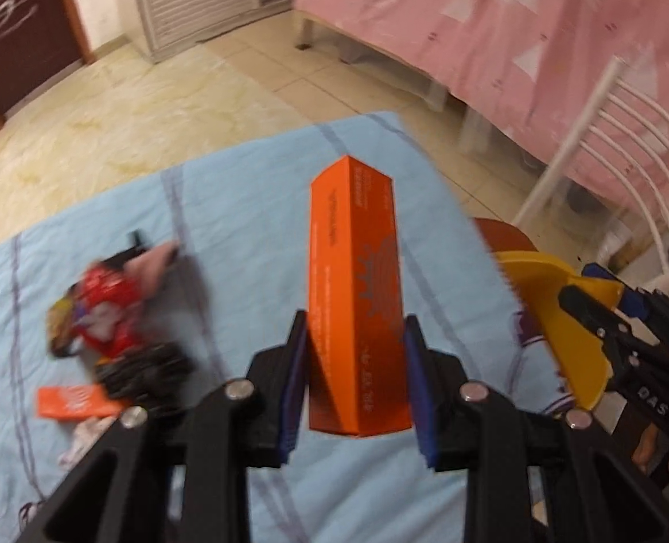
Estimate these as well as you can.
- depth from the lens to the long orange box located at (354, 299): 10 cm
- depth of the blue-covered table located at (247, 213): 29 cm
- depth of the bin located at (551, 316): 46 cm
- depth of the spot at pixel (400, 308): 11 cm
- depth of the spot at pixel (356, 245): 11 cm
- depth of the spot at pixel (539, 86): 93 cm
